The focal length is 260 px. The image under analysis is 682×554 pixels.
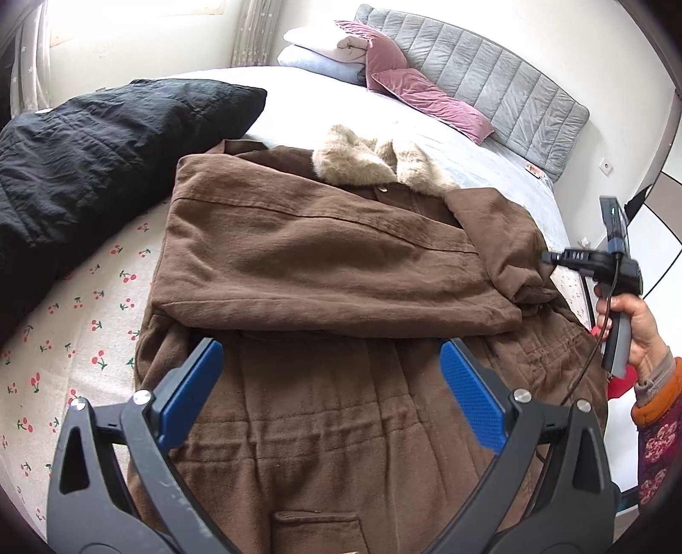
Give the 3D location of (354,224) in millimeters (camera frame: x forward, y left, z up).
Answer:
(243, -20, 42)

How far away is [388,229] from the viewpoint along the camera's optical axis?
25.7 cm

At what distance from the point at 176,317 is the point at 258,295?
5.8 centimetres

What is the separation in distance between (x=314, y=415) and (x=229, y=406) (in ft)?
0.17

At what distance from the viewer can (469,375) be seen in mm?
83

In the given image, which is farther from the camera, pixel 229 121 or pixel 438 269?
pixel 229 121

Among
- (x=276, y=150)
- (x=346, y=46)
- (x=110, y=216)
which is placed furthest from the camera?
(x=346, y=46)

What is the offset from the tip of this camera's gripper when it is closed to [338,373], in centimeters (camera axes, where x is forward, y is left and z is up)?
(3.5, -0.4, -3.3)

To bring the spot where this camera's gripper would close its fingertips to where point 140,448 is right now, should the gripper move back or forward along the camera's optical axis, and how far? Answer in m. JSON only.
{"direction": "back", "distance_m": 0.089}

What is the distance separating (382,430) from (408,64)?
69.17 inches

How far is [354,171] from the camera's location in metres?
0.30

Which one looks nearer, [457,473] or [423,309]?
[457,473]

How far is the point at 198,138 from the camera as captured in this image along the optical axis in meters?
0.28

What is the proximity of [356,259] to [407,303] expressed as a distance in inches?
2.26

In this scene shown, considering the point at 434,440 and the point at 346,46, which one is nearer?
the point at 434,440

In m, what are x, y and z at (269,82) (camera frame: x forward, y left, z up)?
(0.750, 0.228, 0.672)

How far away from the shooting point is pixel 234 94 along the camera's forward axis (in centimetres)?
31.4

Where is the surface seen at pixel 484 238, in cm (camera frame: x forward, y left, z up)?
(27.7, -18.2, 3.9)

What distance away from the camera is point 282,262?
7.99 inches

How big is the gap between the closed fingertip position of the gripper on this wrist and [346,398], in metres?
0.05

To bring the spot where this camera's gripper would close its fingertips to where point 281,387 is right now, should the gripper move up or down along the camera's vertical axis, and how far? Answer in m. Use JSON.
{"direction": "down", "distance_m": 0.037}

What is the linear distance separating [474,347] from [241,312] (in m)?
0.20

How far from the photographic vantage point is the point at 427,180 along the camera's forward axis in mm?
339

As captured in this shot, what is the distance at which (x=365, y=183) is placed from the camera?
12.32 inches

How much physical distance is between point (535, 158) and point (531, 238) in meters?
1.36

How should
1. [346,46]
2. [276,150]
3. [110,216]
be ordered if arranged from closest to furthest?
1. [110,216]
2. [276,150]
3. [346,46]

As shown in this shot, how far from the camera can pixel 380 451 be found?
0.432ft
